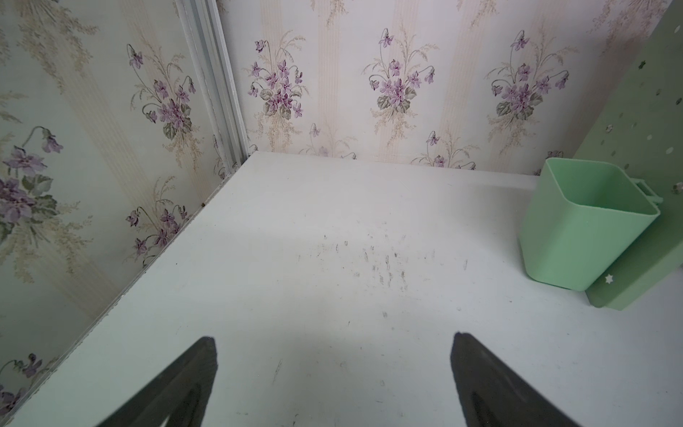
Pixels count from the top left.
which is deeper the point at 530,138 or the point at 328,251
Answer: point at 530,138
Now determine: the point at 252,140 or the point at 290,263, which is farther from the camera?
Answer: point at 252,140
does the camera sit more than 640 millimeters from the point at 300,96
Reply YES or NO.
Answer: NO
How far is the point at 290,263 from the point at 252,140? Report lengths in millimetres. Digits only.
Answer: 342
